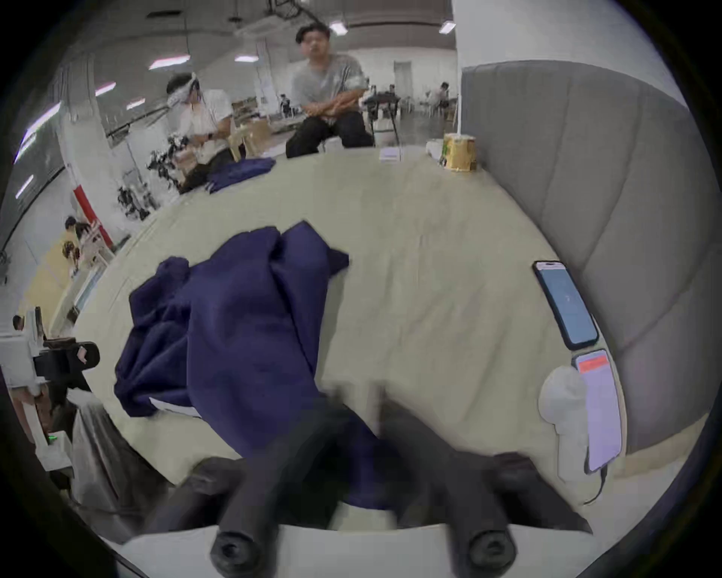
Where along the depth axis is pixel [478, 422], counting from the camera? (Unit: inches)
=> About 7 in.
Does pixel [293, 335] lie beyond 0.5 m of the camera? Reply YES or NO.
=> NO
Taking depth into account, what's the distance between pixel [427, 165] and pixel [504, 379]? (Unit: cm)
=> Around 65 cm.
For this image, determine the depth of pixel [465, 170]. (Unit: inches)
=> The camera is 21 in from pixel [465, 170].
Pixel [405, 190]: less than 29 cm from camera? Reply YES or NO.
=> NO
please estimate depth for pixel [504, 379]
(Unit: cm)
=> Pixel [504, 379] sits about 19 cm away.
